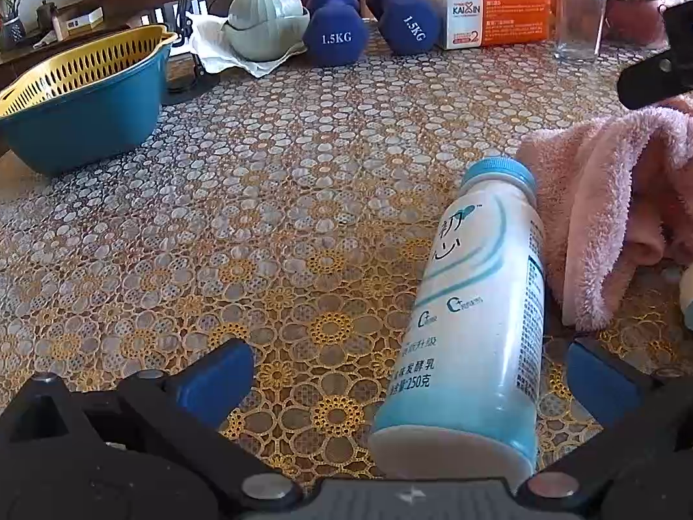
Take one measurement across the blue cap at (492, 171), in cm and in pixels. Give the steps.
Actual span ≈ 3.2 cm
Endpoints: (468, 168), (533, 177)
Span in pixels = √((533 - 468)² + (177 - 168)²) = 66 px
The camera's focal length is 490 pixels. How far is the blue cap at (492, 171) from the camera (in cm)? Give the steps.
Distance from the camera = focal length × actual span / span in pixels = 490 × 3.2 / 66 = 23.8 cm
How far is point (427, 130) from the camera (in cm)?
36.1
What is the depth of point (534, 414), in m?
0.140
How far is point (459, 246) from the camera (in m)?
0.187
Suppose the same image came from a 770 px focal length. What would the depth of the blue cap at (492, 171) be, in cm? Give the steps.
Distance from the camera = focal length × actual span / span in pixels = 770 × 3.2 / 66 = 37.3 cm
